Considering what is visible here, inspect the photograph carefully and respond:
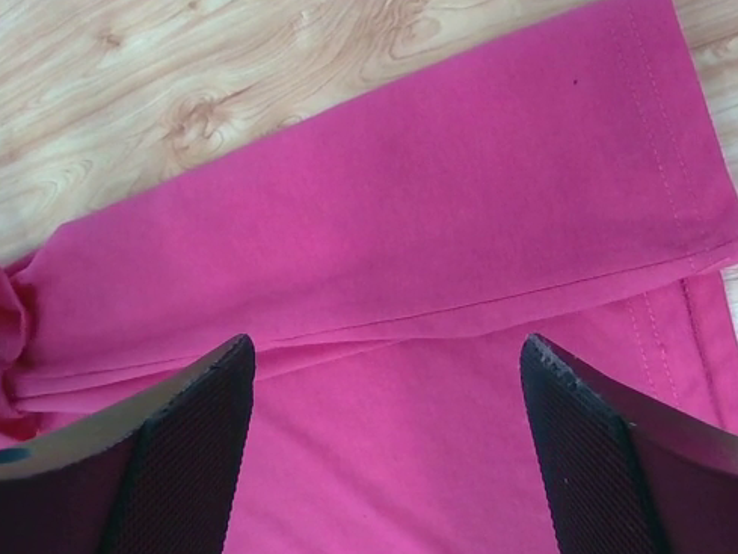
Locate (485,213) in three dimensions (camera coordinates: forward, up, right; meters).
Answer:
(0.233, 0.025, 0.047)

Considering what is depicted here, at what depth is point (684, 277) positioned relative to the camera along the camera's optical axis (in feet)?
0.66

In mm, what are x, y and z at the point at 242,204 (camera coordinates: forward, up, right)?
(277, 34, -59)

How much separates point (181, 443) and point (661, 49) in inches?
7.79

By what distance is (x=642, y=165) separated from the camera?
20.6 cm

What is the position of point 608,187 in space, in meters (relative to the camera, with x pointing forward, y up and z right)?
(0.212, 0.033, 0.089)

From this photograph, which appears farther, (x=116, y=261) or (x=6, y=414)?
(x=6, y=414)

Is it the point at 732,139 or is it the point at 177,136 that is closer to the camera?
the point at 732,139

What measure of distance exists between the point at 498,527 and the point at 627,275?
0.13 metres

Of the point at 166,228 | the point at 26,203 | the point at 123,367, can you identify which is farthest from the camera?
the point at 26,203

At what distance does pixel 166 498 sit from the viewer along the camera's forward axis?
93 mm

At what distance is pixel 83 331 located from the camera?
33.3 cm

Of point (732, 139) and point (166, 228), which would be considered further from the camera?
point (166, 228)

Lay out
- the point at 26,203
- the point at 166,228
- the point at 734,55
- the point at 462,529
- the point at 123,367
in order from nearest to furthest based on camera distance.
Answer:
the point at 734,55
the point at 462,529
the point at 166,228
the point at 123,367
the point at 26,203

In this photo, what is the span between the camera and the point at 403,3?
240 millimetres

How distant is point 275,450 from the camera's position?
11.88 inches

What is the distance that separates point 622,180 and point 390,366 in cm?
12.6

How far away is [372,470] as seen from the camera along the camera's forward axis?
28.0cm

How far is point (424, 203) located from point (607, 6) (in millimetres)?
99

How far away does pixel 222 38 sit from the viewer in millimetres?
279

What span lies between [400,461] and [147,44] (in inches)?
9.53

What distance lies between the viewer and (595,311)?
0.737 ft

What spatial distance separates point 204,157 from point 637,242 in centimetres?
20.5
